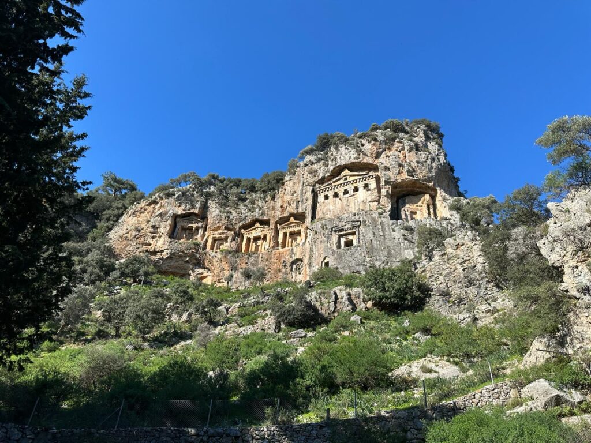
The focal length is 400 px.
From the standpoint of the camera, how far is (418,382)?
14602 mm

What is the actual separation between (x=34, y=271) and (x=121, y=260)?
31550 mm

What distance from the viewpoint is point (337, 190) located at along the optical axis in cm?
4131

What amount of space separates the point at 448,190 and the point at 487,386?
3094 cm

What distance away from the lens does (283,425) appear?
39.3 ft

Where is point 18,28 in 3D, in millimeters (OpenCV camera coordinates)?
(-8063, -5613, 11703)

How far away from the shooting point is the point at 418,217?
3828cm

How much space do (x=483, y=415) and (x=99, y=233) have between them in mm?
48978

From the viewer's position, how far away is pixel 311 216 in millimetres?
41062

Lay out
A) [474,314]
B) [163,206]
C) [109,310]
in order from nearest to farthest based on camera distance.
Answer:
1. [474,314]
2. [109,310]
3. [163,206]

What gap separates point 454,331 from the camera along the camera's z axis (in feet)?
59.8

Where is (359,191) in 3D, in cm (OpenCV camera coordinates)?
(638, -295, 3991)

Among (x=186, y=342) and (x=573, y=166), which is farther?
(x=186, y=342)

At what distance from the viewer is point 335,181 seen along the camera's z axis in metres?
42.0

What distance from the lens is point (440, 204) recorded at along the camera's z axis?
3794 centimetres

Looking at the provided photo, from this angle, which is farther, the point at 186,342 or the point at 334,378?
the point at 186,342

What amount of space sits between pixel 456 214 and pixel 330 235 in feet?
36.6

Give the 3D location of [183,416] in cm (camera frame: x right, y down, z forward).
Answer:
(-363, 635, 1309)

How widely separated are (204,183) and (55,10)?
1451 inches

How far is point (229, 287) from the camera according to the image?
39.3m

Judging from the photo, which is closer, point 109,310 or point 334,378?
point 334,378

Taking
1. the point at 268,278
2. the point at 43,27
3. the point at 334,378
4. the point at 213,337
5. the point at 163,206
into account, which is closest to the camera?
the point at 43,27

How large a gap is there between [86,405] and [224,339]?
10.2 metres
